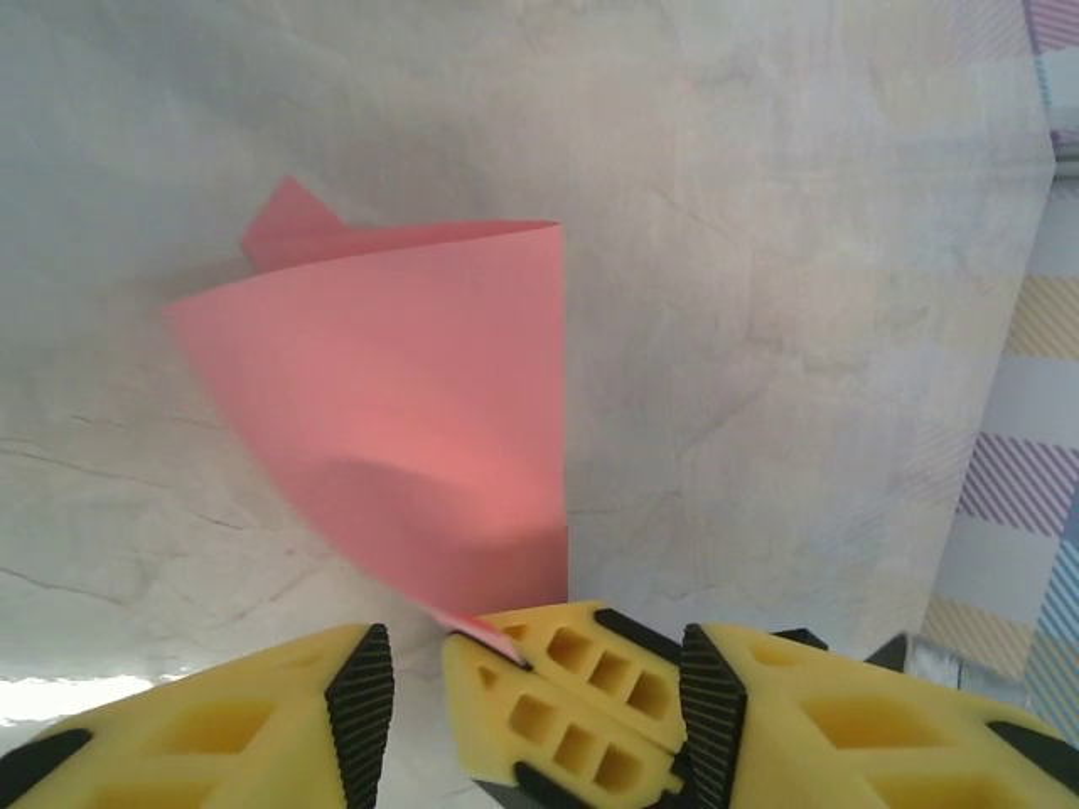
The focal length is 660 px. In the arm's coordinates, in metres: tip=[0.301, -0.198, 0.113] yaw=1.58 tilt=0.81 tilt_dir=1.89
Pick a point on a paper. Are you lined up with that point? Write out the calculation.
Paper: at (405, 405)
Where the gripper would land if lowered vertically: (251, 490)
Gap right in the picture ~ 0.038 m
Gap up in the picture ~ 0.016 m
Picture right, in the arm's axes = (cos(yaw), sin(yaw)) = (cos(1.58), sin(1.58)) = (-0.009, 1.000)
Picture up, in the arm's axes = (-sin(yaw), cos(yaw)) = (-1.000, -0.009)
Move = gap right * picture right + gap up * picture up = 0.038 * (-0.009, 1.000) + 0.016 * (-1.000, -0.009) = (-0.016, 0.038) m
Target = tip + move = (0.301, -0.198) + (-0.016, 0.038) = (0.285, -0.160) m
Length of the move = sqrt((-0.016)**2 + 0.038**2) = 0.041 m
Lined up (within 0.02 m)? 0.041 >= 0.02, so no
